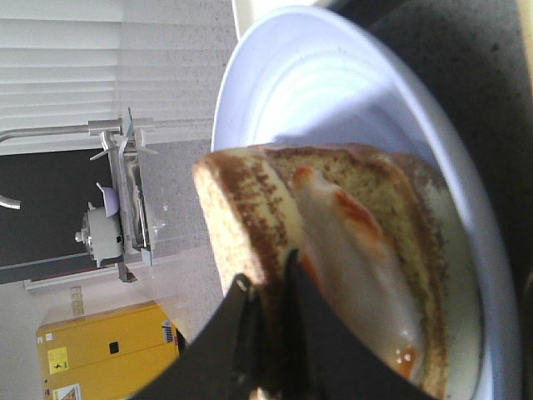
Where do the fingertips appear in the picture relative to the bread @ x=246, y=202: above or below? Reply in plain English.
In the picture, the fingertips are below the bread @ x=246, y=202.
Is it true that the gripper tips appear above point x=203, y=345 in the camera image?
Yes.
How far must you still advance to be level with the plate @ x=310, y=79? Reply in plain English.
Roughly 9.3 centimeters.
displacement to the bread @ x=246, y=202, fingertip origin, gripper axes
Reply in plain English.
You'd move 0.7 centimeters left, 3.0 centimeters up and 0.2 centimeters forward.
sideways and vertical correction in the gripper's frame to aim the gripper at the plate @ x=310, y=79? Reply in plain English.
To line the gripper up with the plate @ x=310, y=79 in its own frame, it should move 1.7 centimeters right and 5.3 centimeters up.
